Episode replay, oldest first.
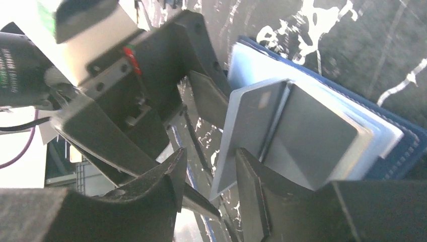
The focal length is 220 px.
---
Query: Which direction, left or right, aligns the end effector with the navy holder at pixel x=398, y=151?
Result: right
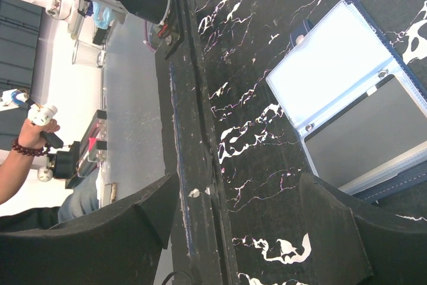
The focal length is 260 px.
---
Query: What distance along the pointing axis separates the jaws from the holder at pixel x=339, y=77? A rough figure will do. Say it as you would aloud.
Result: nine centimetres
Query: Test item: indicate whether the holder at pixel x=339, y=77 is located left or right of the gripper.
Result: right
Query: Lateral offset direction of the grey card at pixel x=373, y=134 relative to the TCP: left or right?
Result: right
